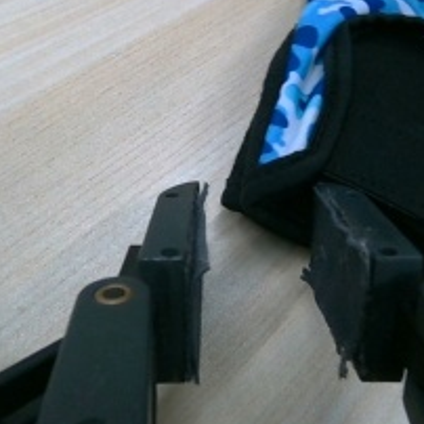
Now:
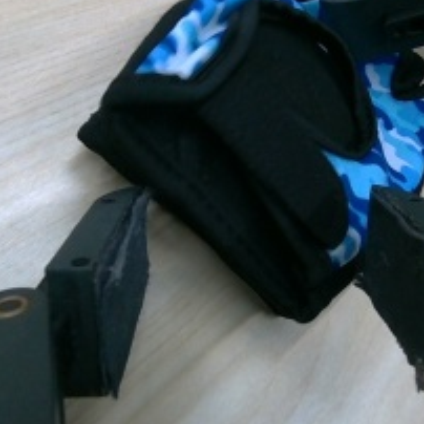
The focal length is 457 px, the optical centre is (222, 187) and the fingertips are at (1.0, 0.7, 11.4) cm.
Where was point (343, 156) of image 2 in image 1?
out of view
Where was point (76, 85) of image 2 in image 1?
[214, 130]
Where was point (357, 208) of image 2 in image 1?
out of view
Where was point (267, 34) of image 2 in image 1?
[365, 52]
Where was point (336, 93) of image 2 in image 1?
out of view
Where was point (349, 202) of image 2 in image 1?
out of view
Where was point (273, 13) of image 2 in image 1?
[366, 27]
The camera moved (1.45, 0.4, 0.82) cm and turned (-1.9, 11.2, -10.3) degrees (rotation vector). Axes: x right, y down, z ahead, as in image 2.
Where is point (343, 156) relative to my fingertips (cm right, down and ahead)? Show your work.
Same point in image 1: out of view, so can't triangulate
Estimated depth ≈ 12.7 cm
Right of the camera = (x - centre x) × depth / focal length = (343 - 222) × 12.7 / 457 = 3.4 cm
Down from the camera = (y - centre y) × depth / focal length = (156 - 187) × 12.7 / 457 = -0.9 cm
From the fingertips = (right, down, depth) - fingertips = (3.4, -0.9, 12.7) - (1.0, 0.7, 11.4) = (2.4, -1.6, 1.3) cm
Would closing now pinch that exact spot? no
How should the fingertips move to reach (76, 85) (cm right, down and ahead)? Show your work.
Same point in image 1: (214, 130)
Lens distortion: small
With the camera's turn undone = (214, 130) rotated by (1.9, -11.2, 10.3) degrees = (136, 105)
Disparity in x = 136 - 76 = 60 px
Pixels from centre = 136 - 222 = -86 px
Depth = (focal length × move right - pixels from centre × move ahead) / disparity = (457 × 1.45 - (-86) × 0.82) / 60 = (662.65 - (-70.52)) / 60 = 733.17 / 60 = 12.2 cm
Right of the camera = (x - centre x) × depth / focal length = (76 - 222) × 12.2 / 457 = -3.9 cm
Down from the camera = (y - centre y) × depth / focal length = (85 - 187) × 12.2 / 457 = -2.7 cm
From the fingertips = (right, down, depth) - fingertips = (-3.9, -2.7, 12.2) - (1.0, 0.7, 11.4) = (-4.9, -3.4, 0.8) cm
Would closing now pinch that exact spot? no
